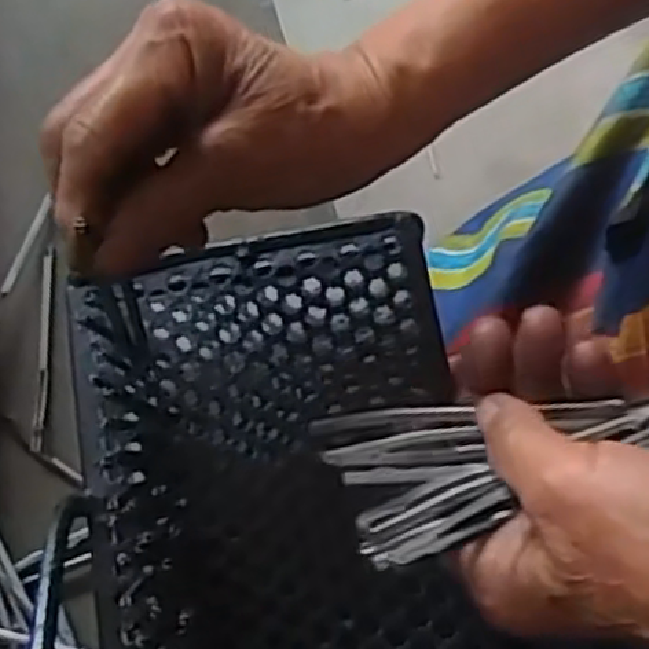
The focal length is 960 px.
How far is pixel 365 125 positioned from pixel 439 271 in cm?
21.3

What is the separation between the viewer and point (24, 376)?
18.16 inches

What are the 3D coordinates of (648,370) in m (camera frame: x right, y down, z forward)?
(0.134, 0.019, 0.404)

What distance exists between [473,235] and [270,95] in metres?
0.26

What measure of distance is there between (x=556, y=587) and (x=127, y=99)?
188 mm

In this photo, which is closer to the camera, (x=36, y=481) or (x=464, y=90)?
(x=464, y=90)

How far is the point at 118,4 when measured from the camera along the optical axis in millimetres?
518

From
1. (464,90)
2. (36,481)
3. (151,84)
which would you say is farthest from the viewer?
(36,481)

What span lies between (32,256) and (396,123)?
0.760 ft

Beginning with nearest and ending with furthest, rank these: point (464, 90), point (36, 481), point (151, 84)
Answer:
point (151, 84), point (464, 90), point (36, 481)

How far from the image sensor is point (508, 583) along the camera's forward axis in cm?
28.1

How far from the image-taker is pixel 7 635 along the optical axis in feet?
1.41

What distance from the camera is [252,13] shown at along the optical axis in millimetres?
506

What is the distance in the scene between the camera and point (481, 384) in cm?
32.6

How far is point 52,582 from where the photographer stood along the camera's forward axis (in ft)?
1.08

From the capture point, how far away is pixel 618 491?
256 millimetres

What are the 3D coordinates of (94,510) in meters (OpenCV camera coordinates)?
(-0.088, 0.071, 0.365)

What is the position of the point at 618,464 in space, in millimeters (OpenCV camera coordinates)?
(80, 38, 265)

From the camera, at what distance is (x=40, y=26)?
515 millimetres

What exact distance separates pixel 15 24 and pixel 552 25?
0.31 meters

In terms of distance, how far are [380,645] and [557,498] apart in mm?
121

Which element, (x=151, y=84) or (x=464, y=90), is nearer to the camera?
(x=151, y=84)
